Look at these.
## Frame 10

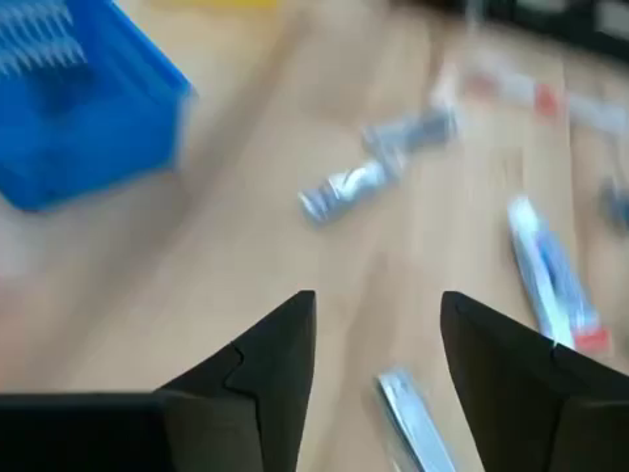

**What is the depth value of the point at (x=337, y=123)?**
It's roughly 0.329 m from the lens.

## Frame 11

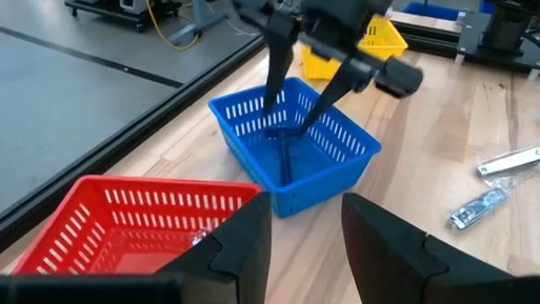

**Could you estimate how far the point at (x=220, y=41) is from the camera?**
Estimated at 2.723 m.

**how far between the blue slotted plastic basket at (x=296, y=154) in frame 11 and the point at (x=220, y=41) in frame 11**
My estimate is 2.540 m.

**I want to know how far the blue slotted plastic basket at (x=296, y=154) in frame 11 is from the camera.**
Estimated at 0.380 m.

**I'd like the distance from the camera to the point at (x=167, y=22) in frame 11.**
2.996 m or so.

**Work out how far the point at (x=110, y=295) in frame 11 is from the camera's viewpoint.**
Close to 0.035 m.

